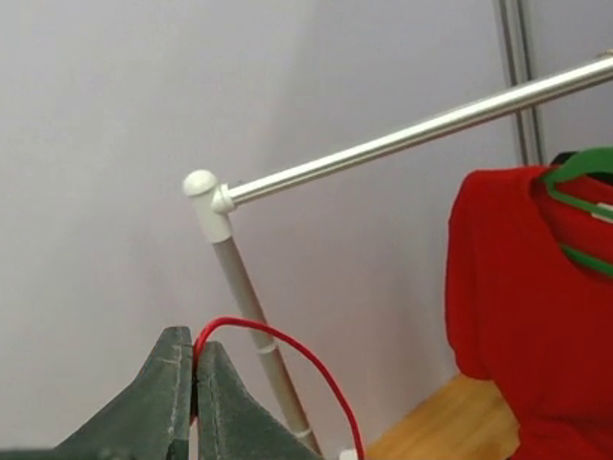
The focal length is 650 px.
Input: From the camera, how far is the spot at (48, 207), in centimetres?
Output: Seen from the camera, the spot at (48, 207) lies at a depth of 63.0 centimetres.
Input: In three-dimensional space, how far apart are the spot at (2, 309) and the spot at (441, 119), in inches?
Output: As the crow flies, the spot at (2, 309) to the spot at (441, 119) is 17.8 inches.
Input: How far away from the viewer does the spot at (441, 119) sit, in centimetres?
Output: The camera is separated from the spot at (441, 119) by 55.1 centimetres.
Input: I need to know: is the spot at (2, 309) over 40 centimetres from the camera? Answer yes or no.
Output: Yes.
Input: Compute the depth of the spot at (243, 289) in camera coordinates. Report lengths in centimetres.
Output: The range from the camera to the spot at (243, 289) is 59.9 centimetres.
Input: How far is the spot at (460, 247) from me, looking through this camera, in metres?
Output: The z-distance from the camera to the spot at (460, 247) is 0.815 metres.
